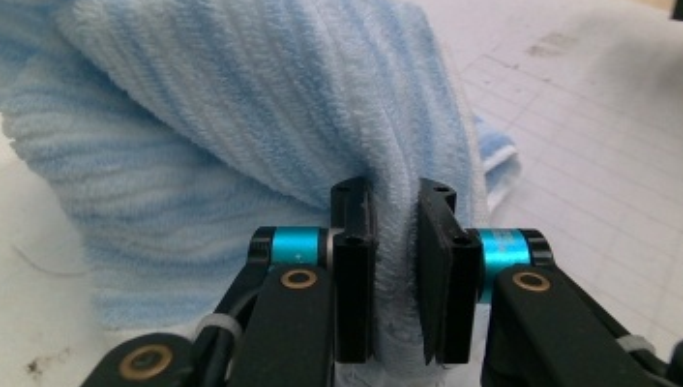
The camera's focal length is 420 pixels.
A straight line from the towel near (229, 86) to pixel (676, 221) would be 217 millimeters long.
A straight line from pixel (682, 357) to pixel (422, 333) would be 45 millimeters long.
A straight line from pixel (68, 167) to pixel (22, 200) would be 101 millimeters long.
